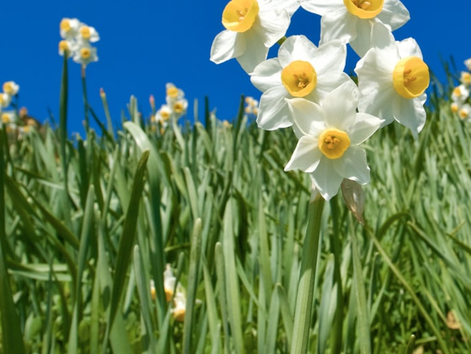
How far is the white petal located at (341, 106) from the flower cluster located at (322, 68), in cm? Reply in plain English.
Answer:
Taking depth into account, the white petal located at (341, 106) and the flower cluster located at (322, 68) are 2 cm apart.
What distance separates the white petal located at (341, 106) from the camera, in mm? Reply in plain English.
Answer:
Seen from the camera, the white petal located at (341, 106) lies at a depth of 270 mm.
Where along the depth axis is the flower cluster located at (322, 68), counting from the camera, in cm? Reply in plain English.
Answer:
The flower cluster located at (322, 68) appears at a camera distance of 28 cm.
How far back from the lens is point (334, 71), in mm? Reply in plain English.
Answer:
The camera sees point (334, 71) at a depth of 282 mm.
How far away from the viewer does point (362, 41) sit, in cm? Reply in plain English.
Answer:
Point (362, 41) appears at a camera distance of 30 cm.
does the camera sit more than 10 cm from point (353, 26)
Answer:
yes
